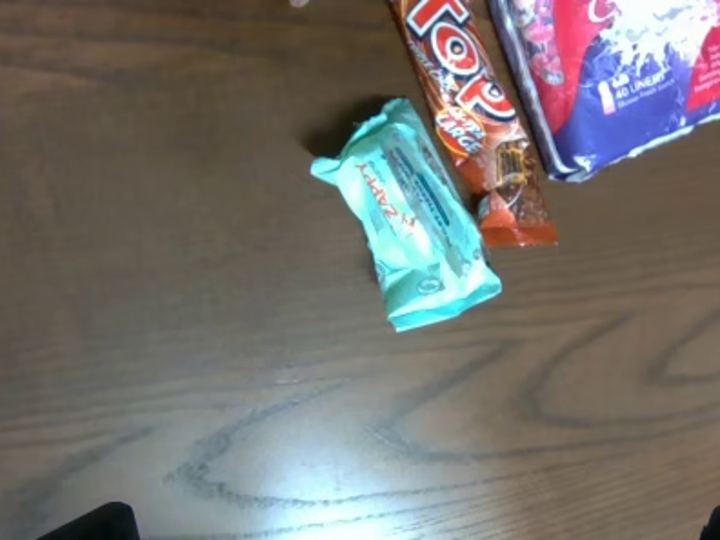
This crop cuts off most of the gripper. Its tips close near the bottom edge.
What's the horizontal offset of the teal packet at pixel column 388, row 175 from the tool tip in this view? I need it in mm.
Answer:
14mm to the left
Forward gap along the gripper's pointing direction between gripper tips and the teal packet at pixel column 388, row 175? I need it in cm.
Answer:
23.5cm
